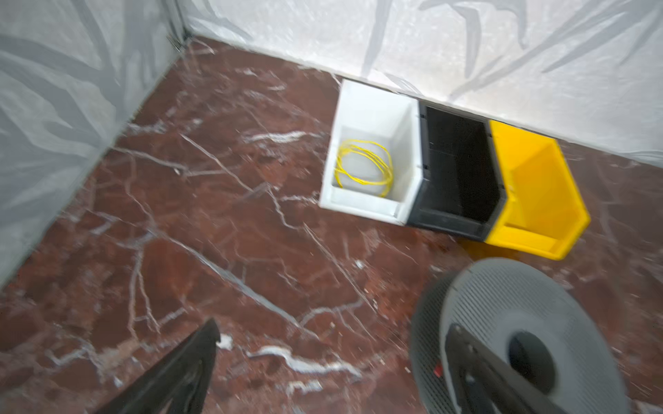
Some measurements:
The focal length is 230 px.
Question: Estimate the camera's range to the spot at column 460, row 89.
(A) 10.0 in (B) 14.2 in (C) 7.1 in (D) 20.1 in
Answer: D

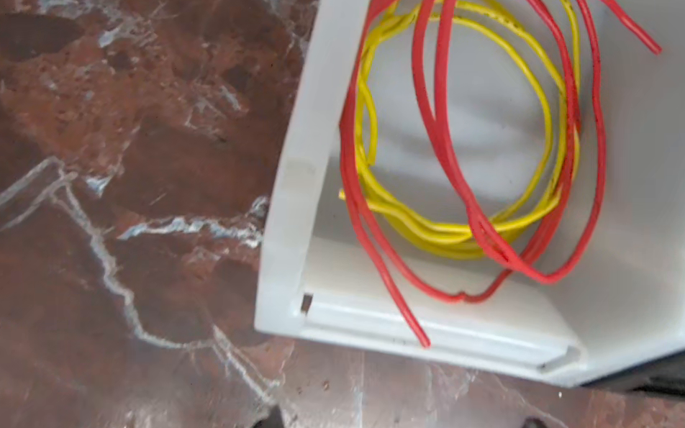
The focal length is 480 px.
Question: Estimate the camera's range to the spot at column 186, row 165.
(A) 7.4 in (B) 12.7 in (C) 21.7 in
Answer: A

